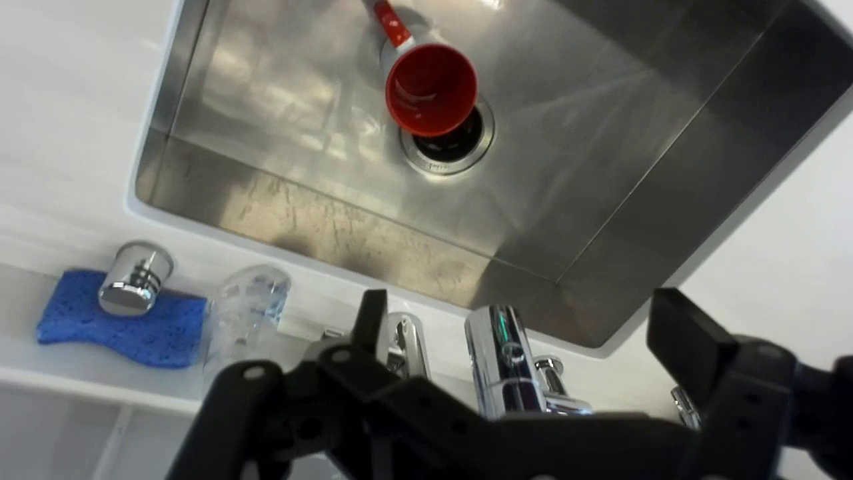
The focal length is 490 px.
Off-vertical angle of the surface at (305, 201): 1°
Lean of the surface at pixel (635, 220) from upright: 1°
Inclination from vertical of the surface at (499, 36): 86°
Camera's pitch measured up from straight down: 36°
